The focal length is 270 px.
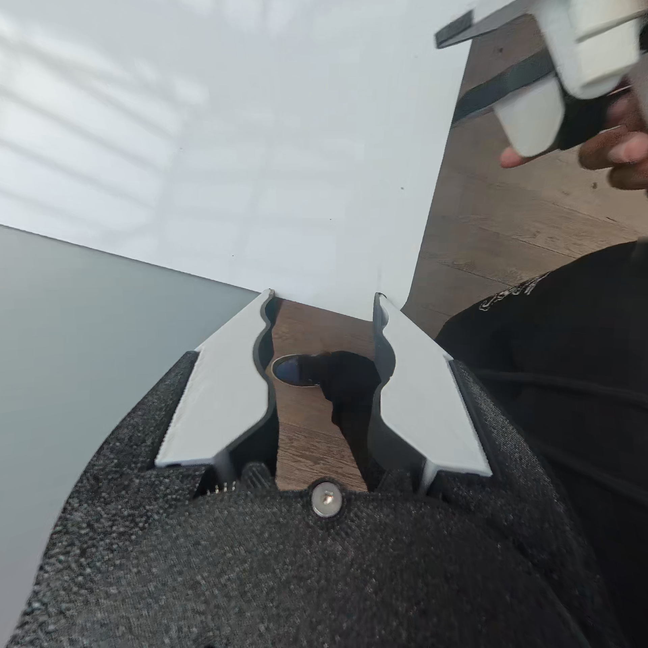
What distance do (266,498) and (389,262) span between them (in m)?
0.13

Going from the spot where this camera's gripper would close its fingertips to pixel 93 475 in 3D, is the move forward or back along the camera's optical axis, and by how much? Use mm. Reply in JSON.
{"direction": "back", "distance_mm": 94}

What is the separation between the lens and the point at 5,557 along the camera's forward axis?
5.46 inches

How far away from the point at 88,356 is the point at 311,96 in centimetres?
19.1

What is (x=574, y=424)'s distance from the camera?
0.504ft

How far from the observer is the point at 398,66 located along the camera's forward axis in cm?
15.9

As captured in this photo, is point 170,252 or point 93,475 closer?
point 93,475

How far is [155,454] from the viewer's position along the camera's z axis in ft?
0.21

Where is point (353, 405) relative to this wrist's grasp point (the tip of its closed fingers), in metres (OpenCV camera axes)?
(0.059, 0.178, 0.392)

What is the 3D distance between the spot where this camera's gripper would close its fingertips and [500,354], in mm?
168

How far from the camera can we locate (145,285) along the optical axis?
0.15 metres

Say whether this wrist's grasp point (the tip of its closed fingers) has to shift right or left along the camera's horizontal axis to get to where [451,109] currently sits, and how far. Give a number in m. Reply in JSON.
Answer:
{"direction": "right", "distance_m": 0.075}

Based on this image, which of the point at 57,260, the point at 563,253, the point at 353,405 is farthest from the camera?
the point at 563,253

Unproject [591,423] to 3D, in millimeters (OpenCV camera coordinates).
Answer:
(145, 54, 147)

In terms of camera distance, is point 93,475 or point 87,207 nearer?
point 93,475

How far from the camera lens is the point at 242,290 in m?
0.15

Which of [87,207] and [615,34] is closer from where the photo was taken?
[615,34]

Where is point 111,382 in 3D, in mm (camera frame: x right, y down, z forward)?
(-115, 32, 147)

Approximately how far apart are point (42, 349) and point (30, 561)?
0.11 meters

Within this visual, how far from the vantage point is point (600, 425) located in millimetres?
143

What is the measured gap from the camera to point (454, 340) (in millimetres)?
303

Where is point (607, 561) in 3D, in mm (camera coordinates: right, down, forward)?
(129, 108, 124)

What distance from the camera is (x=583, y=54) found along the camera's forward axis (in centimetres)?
11.6

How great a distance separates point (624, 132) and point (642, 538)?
213 millimetres

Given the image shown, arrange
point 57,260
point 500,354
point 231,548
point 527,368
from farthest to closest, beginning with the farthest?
point 500,354, point 527,368, point 57,260, point 231,548

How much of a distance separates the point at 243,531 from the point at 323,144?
177mm

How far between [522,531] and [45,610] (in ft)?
0.27
